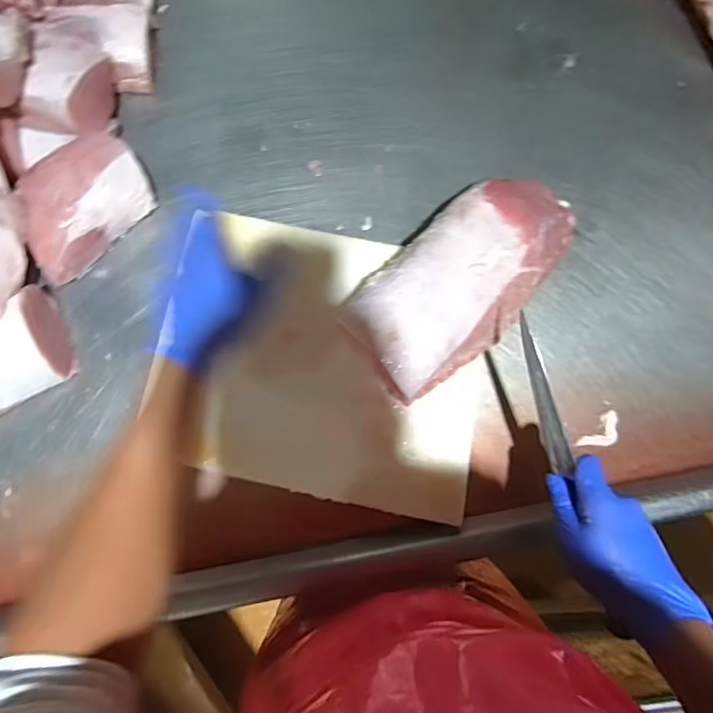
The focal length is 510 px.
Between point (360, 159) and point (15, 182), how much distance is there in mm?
433

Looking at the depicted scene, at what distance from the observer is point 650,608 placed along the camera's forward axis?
17.55 inches

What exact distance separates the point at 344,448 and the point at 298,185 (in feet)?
1.142

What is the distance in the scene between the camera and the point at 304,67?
0.696m

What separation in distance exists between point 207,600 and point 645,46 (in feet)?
2.972

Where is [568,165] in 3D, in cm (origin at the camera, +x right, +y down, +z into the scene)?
(28.2, -26.0, 70.1)

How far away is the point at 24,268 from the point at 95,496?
37.7 cm

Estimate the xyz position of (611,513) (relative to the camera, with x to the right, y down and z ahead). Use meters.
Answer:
(0.215, 0.132, 0.476)

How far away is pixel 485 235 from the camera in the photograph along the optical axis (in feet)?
1.842

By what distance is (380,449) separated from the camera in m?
0.584

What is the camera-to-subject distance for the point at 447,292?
1.772 feet

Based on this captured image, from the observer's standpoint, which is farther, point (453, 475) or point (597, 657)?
point (597, 657)

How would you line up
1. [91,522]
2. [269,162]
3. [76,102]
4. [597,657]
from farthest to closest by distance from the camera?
[597,657], [269,162], [76,102], [91,522]

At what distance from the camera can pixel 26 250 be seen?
0.559 m

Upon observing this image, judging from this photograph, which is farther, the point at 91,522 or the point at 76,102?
the point at 76,102

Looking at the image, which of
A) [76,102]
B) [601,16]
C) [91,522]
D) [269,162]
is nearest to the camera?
[91,522]

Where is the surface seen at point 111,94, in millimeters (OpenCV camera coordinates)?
(-331, -357, 632)

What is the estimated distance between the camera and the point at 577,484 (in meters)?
0.501

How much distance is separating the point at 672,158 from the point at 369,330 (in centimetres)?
49.1

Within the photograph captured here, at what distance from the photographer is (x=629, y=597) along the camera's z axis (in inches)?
17.97

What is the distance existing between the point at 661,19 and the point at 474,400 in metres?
0.621

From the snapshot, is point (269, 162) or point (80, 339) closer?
point (80, 339)

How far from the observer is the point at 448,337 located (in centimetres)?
54.6
